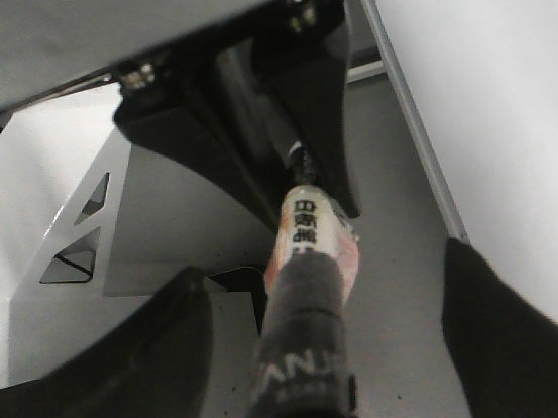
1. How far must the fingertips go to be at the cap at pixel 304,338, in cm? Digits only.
2.5
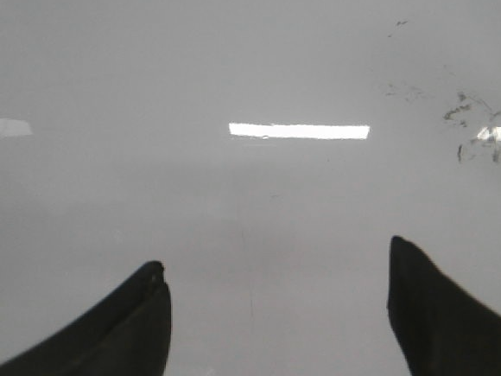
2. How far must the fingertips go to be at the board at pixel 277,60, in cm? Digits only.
26.3
